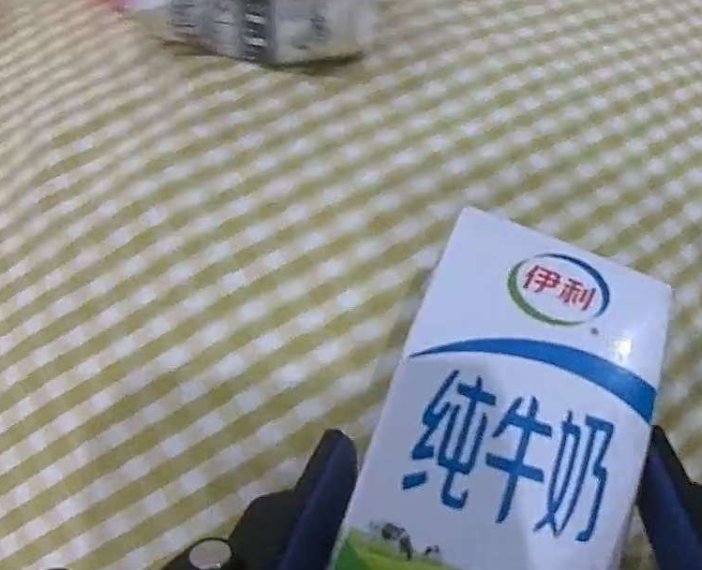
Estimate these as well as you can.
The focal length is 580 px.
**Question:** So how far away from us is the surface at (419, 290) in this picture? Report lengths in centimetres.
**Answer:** Approx. 14 centimetres

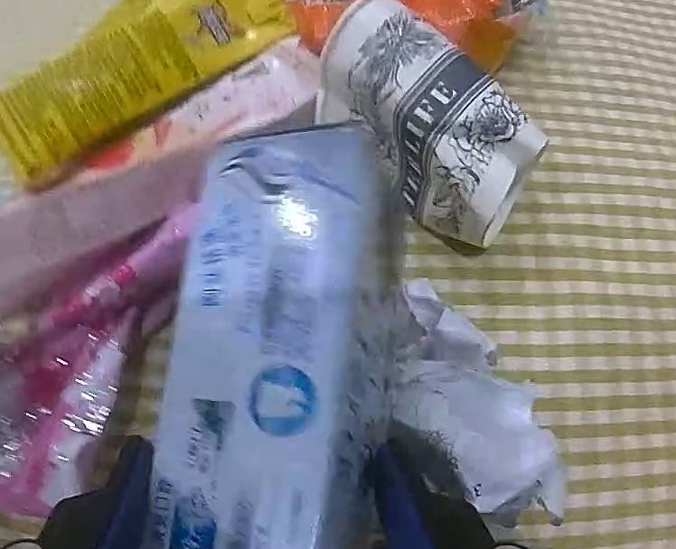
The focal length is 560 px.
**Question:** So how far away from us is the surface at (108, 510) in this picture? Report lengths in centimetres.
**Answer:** Approx. 8 centimetres

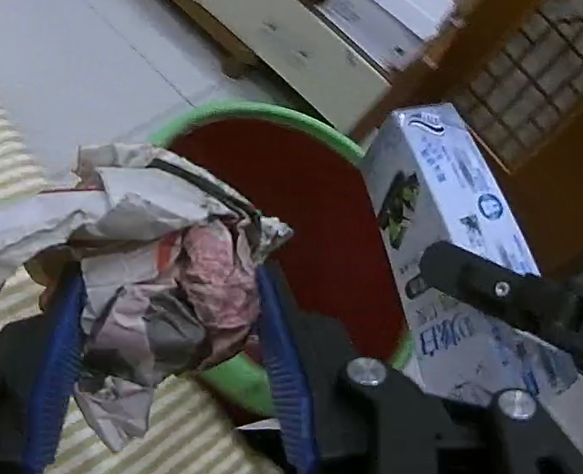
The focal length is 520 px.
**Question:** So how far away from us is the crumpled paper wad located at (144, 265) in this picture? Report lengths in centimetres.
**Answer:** Approx. 11 centimetres

